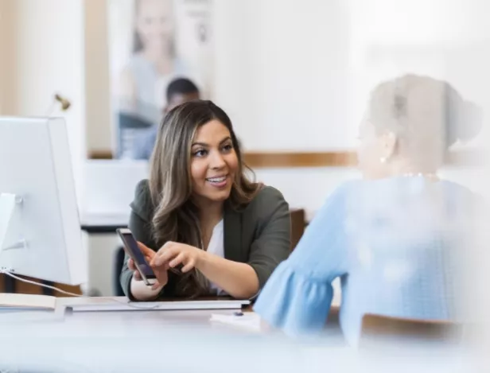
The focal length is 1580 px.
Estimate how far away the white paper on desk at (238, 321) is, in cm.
306.4
